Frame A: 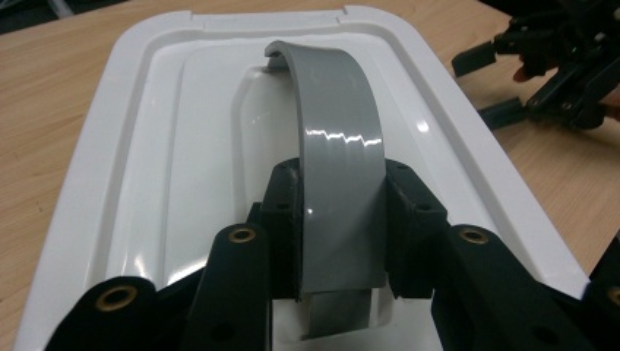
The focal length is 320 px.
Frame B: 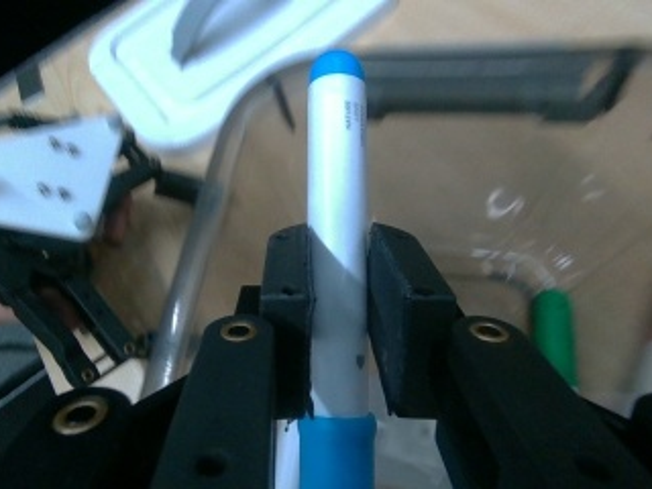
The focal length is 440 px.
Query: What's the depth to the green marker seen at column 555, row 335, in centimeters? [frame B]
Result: 21.5 centimeters.
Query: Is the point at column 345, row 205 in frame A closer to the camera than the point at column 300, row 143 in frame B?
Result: Yep.
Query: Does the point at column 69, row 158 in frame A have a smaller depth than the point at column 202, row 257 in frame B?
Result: Nope.
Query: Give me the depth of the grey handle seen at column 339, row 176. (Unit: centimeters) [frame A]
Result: 9.0 centimeters.
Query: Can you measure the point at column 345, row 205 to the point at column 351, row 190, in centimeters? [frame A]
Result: 0.4 centimeters.
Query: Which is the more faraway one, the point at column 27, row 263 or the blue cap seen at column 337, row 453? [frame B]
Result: The point at column 27, row 263.
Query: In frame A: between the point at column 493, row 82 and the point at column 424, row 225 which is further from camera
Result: The point at column 493, row 82.
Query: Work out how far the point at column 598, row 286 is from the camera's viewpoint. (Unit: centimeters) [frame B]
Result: 24.0 centimeters.
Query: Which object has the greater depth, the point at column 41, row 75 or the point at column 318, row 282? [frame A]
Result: The point at column 41, row 75.
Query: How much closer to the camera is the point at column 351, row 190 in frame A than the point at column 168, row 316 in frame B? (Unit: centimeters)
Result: 3.7 centimeters.
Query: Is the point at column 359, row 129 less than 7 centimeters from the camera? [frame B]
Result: Nope.
